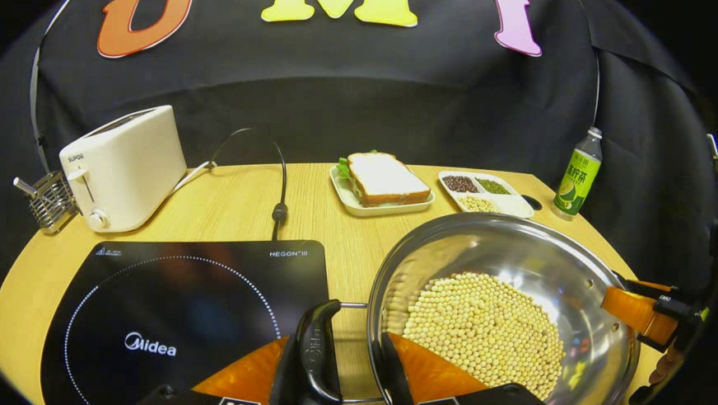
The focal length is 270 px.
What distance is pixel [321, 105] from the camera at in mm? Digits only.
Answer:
551
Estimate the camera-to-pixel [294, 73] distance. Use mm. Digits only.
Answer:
503
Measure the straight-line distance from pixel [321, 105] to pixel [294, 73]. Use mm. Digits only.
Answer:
104
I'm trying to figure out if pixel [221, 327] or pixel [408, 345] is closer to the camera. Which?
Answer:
pixel [408, 345]
